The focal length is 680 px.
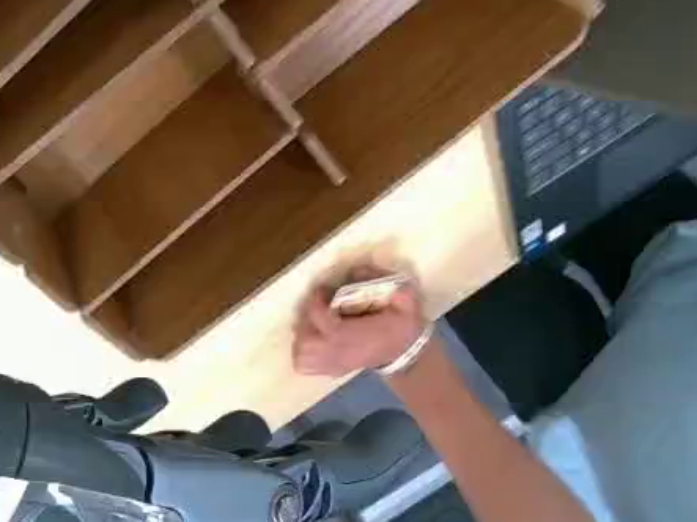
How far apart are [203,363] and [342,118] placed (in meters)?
0.296

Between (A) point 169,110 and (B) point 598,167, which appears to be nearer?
(A) point 169,110

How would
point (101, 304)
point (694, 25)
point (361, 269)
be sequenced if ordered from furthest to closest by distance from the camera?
point (361, 269) > point (694, 25) > point (101, 304)

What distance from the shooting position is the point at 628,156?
0.570 metres

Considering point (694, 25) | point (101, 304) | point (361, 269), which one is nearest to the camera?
point (101, 304)

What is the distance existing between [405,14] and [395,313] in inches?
11.95

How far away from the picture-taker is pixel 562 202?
0.578 metres

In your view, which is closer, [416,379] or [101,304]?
[101,304]

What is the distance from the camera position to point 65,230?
0.838 ft

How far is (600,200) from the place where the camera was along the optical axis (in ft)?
1.993

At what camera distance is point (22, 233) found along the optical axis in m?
0.229

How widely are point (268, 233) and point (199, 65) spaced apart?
7.2 cm

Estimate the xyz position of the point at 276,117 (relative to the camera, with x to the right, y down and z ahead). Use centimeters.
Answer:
(-2.6, -5.1, 23.8)

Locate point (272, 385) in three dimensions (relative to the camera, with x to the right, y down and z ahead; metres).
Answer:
(-0.066, 0.107, 0.578)

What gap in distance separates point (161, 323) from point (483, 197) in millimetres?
345

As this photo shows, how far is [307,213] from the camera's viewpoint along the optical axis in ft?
0.812

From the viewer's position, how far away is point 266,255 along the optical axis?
245mm

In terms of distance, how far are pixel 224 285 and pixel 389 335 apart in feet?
1.005

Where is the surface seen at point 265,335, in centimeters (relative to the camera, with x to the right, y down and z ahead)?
(-6.6, 5.7, 52.0)

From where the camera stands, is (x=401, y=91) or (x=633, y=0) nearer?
(x=401, y=91)

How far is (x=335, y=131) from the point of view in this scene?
0.260m

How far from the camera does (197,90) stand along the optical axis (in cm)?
26.4

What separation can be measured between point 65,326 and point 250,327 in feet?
0.479
